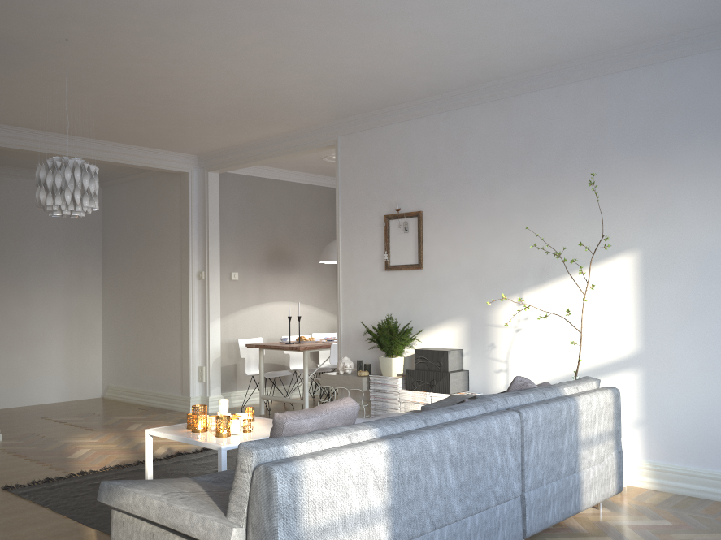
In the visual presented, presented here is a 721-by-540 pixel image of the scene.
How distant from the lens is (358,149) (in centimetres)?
631

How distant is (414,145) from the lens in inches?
231

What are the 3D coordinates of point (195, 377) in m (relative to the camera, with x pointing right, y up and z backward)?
(-1.79, -1.17, -7.80)

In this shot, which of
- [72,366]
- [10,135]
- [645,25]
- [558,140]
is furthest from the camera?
[72,366]

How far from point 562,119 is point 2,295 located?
21.5 feet

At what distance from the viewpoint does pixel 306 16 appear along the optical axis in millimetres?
4023

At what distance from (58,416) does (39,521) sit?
395 centimetres

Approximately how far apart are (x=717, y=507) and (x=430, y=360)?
84.5 inches

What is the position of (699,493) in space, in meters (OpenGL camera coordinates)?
(2.02, -1.33, -4.28)

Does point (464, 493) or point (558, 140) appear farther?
point (558, 140)

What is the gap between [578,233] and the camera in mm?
4890

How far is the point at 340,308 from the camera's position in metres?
6.41

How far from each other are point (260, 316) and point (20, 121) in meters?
3.40

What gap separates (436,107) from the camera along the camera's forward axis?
18.6 feet

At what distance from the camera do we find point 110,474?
500 centimetres

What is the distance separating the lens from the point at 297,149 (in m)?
6.86

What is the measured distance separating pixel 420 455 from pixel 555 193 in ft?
9.20

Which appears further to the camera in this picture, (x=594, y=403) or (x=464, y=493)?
(x=594, y=403)

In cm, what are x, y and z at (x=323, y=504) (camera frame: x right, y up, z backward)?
(-12, -78, -238)

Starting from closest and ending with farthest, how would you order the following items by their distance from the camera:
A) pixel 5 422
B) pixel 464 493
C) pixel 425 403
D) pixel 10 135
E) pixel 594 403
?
pixel 464 493 → pixel 594 403 → pixel 425 403 → pixel 10 135 → pixel 5 422

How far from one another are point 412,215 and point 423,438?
3.26m

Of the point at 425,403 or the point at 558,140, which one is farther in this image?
the point at 425,403

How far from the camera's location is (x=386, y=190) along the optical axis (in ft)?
19.9
